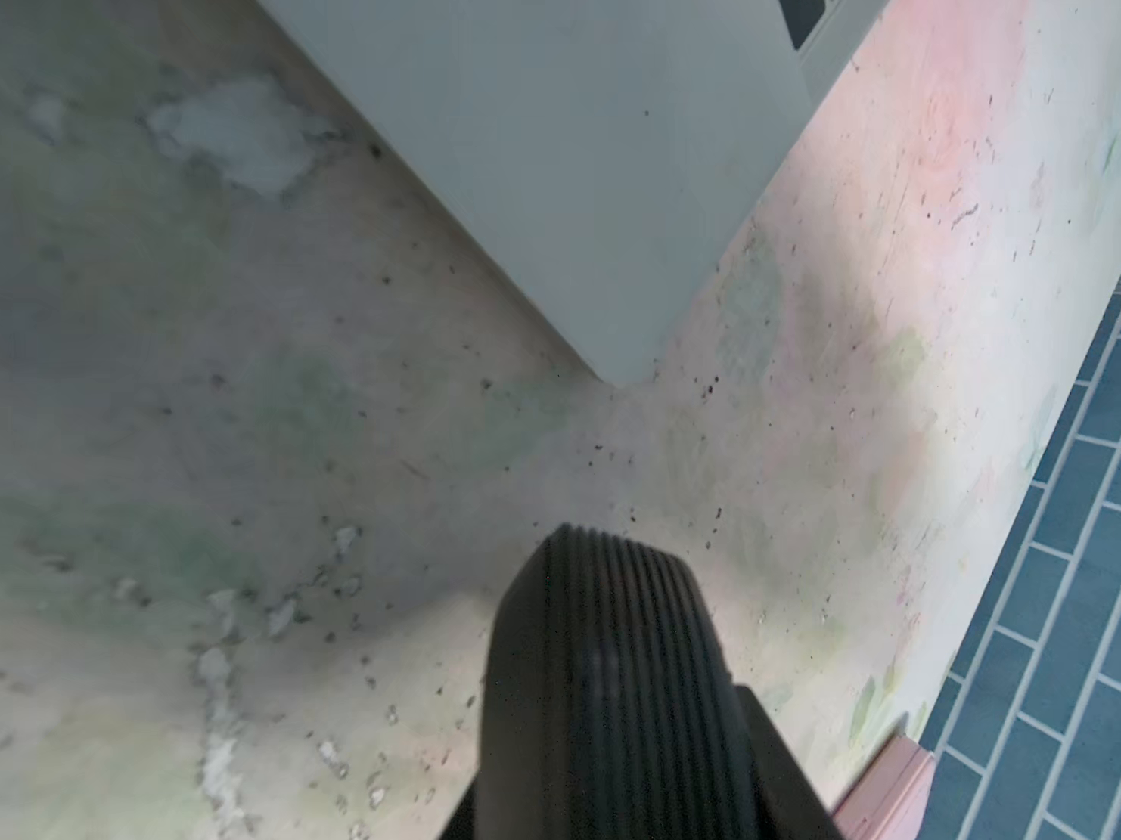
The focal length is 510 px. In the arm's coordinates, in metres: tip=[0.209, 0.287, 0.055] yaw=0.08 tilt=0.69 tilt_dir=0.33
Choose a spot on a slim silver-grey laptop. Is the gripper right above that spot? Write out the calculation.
Slim silver-grey laptop: pixel (595, 90)
Spot straight below the gripper: (519, 589)
Offset right in the picture ≈ 0.018 m
Offset up in the picture ≈ 0.104 m
Picture right, in the arm's axes = (cos(yaw), sin(yaw)) = (cos(0.08), sin(0.08)) = (0.997, 0.080)
Picture up, in the arm's axes = (-sin(yaw), cos(yaw)) = (-0.080, 0.997)
Move = offset right × picture right + offset up × picture up = 0.018 × (0.997, 0.080) + 0.104 × (-0.080, 0.997) = (0.010, 0.105) m
New position = tip + move = (0.209, 0.287) + (0.010, 0.105) = (0.219, 0.392) m
Distance to move = √(0.010² + 0.105²) = 0.105 m
Lined up (within 0.02 m)? 0.105 ≥ 0.02, so no
